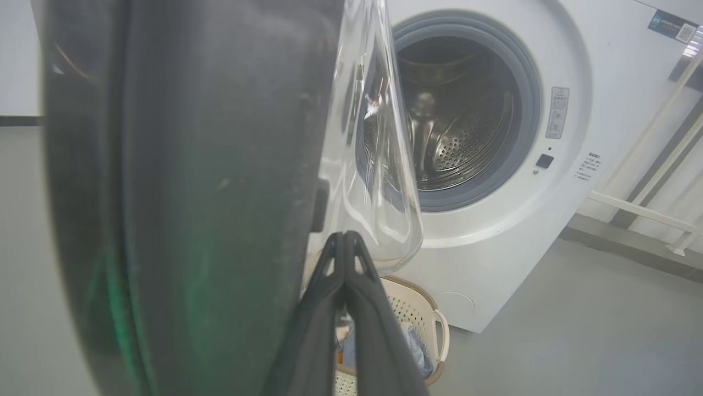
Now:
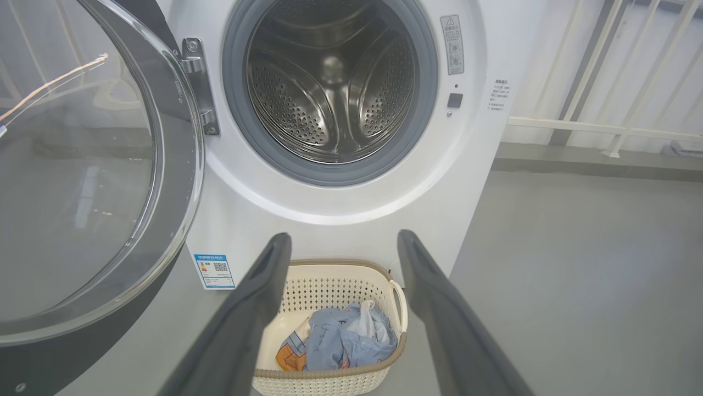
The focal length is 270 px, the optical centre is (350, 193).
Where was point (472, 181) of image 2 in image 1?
[539, 239]
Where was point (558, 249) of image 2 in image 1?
[600, 333]
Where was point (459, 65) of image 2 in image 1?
[557, 131]
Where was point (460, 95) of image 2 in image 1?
[551, 158]
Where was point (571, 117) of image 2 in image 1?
[641, 202]
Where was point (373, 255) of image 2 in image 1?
[424, 282]
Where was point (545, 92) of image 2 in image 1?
[618, 170]
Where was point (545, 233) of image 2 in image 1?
[590, 312]
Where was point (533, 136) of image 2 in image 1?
[594, 210]
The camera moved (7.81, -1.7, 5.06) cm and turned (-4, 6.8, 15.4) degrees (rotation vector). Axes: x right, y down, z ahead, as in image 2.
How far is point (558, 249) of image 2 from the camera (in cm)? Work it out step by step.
Match in image 1: (600, 333)
Lens distortion: too large to triangulate
Depth by eye ≈ 82.2 cm
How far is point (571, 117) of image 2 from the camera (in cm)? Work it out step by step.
Match in image 1: (641, 202)
Lens distortion: too large to triangulate
Depth by eye ≈ 128.8 cm
